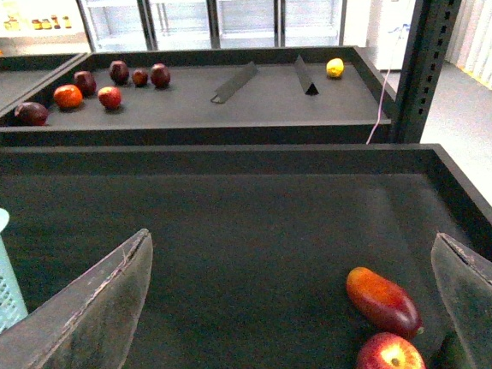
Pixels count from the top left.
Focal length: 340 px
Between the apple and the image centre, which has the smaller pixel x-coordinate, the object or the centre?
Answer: The centre.
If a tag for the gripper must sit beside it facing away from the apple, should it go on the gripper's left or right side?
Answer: Left.
